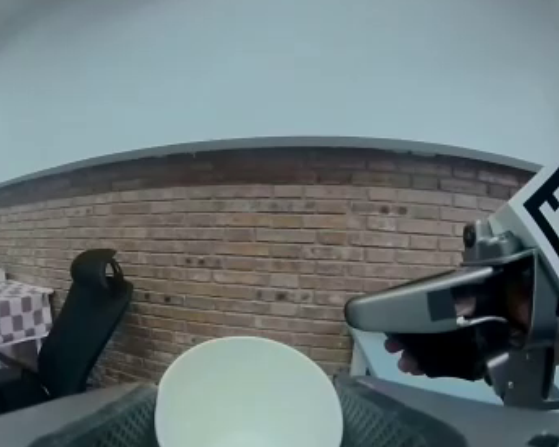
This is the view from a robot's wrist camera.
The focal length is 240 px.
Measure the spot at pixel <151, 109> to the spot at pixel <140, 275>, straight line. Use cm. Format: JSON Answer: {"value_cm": 73.5}
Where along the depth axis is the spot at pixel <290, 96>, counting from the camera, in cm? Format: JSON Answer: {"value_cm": 86.5}
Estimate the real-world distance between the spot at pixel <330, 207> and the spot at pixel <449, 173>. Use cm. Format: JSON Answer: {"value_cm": 51.8}
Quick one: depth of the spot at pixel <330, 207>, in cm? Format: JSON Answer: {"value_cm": 95.8}
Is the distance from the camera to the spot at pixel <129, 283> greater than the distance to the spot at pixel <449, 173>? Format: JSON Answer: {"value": false}
